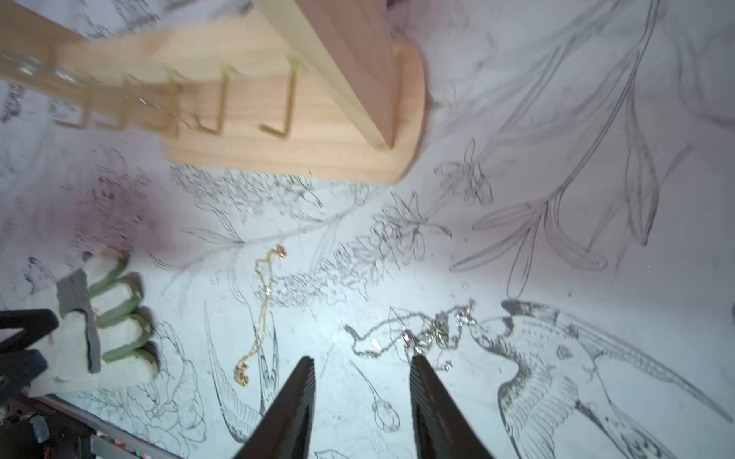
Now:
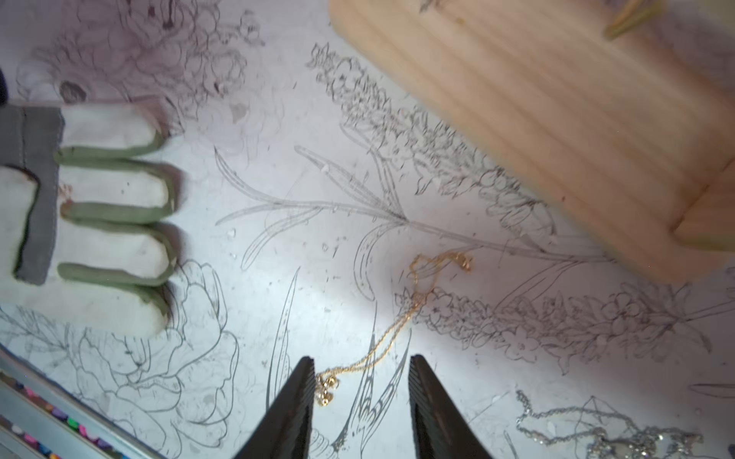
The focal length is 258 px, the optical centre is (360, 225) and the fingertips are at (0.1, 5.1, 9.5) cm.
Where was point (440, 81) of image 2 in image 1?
[228, 154]
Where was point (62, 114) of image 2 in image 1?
[84, 271]
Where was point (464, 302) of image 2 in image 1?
[291, 278]
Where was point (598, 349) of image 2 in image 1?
[379, 271]
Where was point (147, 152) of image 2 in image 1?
[120, 271]
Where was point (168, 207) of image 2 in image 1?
[136, 297]
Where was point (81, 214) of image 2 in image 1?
[103, 321]
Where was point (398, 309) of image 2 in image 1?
[260, 301]
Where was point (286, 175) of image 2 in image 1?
[182, 248]
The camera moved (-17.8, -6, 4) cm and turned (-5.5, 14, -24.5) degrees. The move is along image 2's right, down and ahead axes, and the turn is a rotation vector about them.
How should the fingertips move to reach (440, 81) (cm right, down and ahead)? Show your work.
Same point in image 1: (228, 154)
Lens distortion: small
Without the rotation = (228, 154) rotated by (5.5, -14, 24.5) degrees = (188, 38)
Shift in x = 188 − 440 = -252 px
Pixels from centre = 188 − 360 = -172 px
Depth = (focal length × move right − pixels from centre × move ahead) / shift = (258 × (-17.8) − (-172) × 4) / (-252) = (-4592.4 − (-688)) / (-252) = -3904.4 / (-252) = 15.5 cm
Right of the camera ≈ 4.8 cm
Down from the camera ≈ -8.0 cm
Offset = (right, down, depth) − fingertips = (4.8, -8.0, 15.5) − (0.1, 5.1, 9.5) = (4.7, -13.1, 6.0) cm
Between the fingers? no
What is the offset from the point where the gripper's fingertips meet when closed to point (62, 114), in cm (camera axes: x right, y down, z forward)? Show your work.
Same point in image 1: (84, 271)
Lens distortion: small
Without the rotation = (84, 271) rotated by (5.5, -14, 24.5) degrees = (-93, 75)
Shift in x = -93 − 62 = -155 px
Pixels from centre = -93 − 360 = -453 px
Depth = (focal length × move right − pixels from centre × move ahead) / shift = (258 × (-17.8) − (-453) × 4) / (-155) = (-4592.4 − (-1812)) / (-155) = -2780.4 / (-155) = 17.9 cm
Right of the camera ≈ -20.7 cm
Down from the camera ≈ -7.1 cm
Offset = (right, down, depth) − fingertips = (-20.7, -7.1, 17.9) − (0.1, 5.1, 9.5) = (-20.8, -12.2, 8.4) cm
Between the fingers? no
